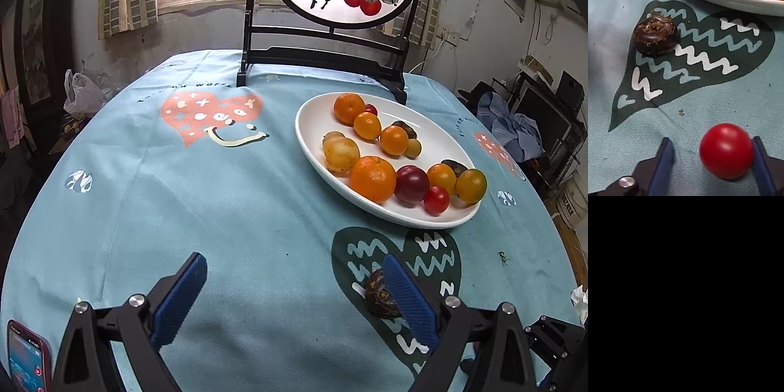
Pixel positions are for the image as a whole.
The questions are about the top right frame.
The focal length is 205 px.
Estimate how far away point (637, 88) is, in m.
0.153
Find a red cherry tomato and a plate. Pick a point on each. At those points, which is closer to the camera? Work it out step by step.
Red cherry tomato: at (726, 151), depth ≈ 10.0 cm
Plate: at (749, 7), depth ≈ 17.3 cm
Comparison: 10.0 < 17.3
Answer: red cherry tomato
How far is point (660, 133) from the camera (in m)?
0.132
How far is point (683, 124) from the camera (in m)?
0.136
